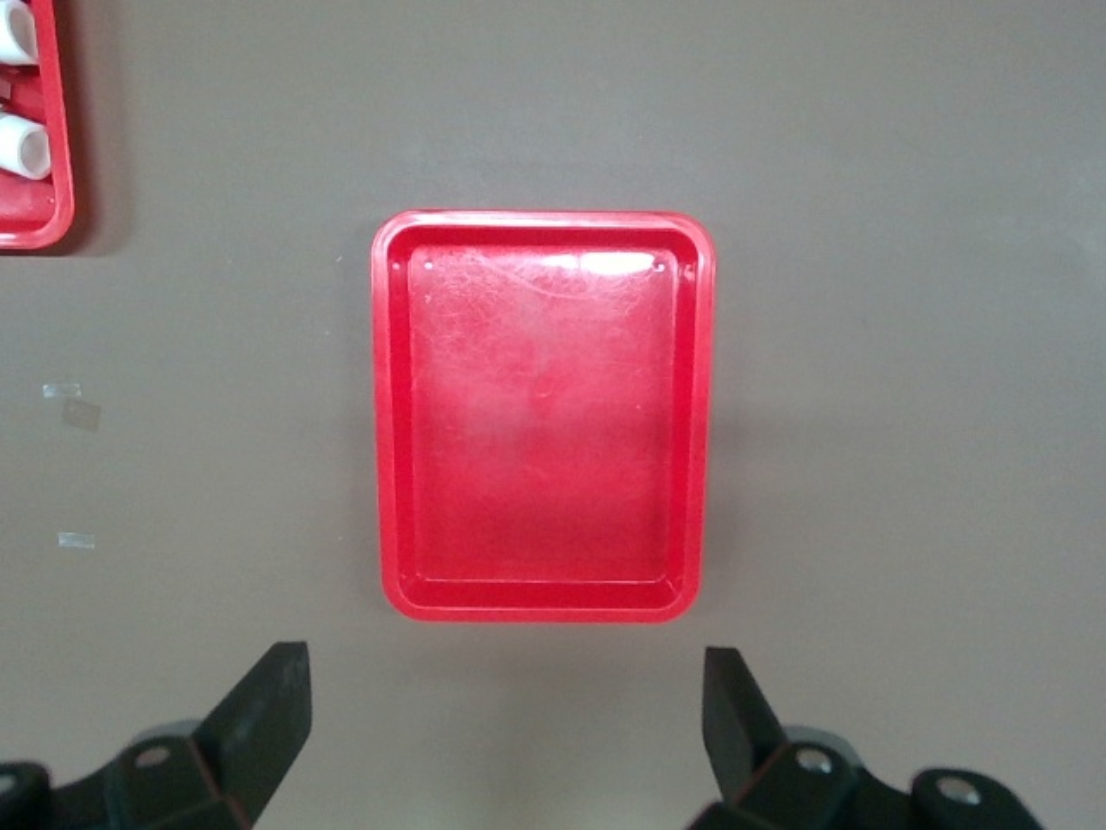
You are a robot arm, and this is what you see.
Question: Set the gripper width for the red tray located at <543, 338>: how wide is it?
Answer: 26 centimeters.

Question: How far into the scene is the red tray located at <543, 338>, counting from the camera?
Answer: 55 centimeters.

